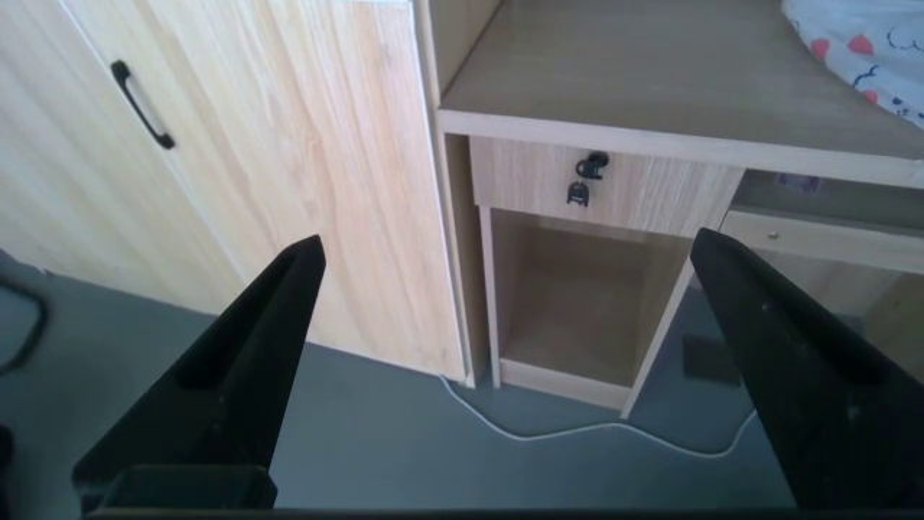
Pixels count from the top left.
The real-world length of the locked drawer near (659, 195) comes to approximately 11.3 inches.
